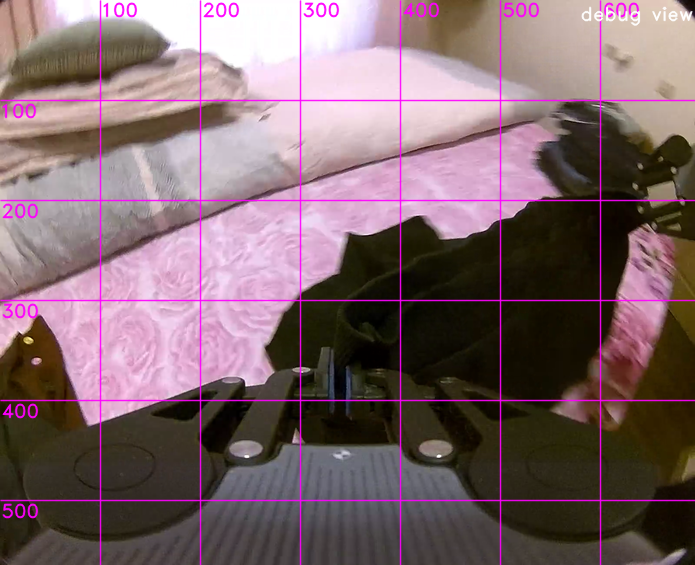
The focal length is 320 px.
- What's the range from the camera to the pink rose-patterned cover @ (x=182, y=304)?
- 0.482 m.
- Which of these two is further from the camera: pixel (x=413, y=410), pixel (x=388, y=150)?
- Pixel (x=388, y=150).
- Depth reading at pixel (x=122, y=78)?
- 0.479 m.
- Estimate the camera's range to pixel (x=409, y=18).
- 1.649 m.
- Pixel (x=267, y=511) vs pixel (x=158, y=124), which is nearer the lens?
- Pixel (x=267, y=511).
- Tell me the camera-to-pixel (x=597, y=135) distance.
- 0.580 m.
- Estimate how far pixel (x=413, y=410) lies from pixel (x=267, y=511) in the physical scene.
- 0.047 m.
